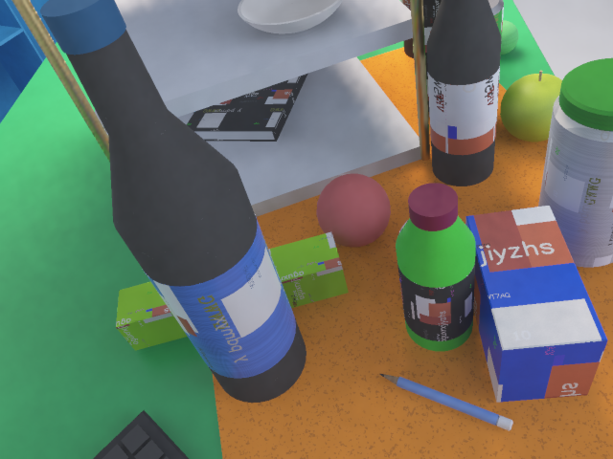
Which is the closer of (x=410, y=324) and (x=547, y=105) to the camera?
(x=410, y=324)

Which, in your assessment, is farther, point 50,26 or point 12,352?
point 12,352

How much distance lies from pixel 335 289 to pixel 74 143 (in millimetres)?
467

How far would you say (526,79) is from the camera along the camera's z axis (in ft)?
1.71

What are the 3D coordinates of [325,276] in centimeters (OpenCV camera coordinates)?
(1.5, 3.9, 44.7)

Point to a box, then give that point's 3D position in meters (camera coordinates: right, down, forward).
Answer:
(533,308), at (0.143, 0.050, 0.341)

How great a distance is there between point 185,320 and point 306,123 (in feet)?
1.12

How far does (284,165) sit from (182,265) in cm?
30.0

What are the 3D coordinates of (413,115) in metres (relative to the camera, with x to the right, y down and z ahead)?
(0.123, -0.132, 0.621)

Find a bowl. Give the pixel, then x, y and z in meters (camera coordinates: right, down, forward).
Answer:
(285,13), at (-0.019, -0.202, 0.504)

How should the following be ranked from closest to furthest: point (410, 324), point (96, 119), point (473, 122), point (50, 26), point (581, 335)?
point (50, 26) < point (581, 335) < point (410, 324) < point (96, 119) < point (473, 122)

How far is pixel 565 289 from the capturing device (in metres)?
0.34

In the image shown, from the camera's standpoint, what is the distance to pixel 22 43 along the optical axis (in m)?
1.59

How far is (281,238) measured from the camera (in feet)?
1.74

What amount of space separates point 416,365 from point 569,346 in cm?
11.8

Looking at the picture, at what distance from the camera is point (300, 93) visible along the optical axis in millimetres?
670

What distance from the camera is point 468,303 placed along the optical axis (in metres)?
0.38

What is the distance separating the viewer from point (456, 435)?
0.37 meters

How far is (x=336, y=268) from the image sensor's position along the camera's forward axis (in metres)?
0.44
